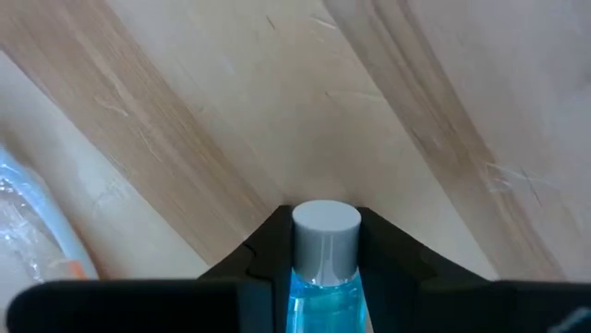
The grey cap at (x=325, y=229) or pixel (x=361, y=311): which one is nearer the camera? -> The grey cap at (x=325, y=229).
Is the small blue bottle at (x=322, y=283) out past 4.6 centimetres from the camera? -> yes
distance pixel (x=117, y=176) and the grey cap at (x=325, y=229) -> My estimate is 3.1 inches.
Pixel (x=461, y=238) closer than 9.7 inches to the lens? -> yes
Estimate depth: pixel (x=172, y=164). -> Approximately 4.2 inches.
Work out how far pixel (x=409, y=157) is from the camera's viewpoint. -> 4.0 inches from the camera.
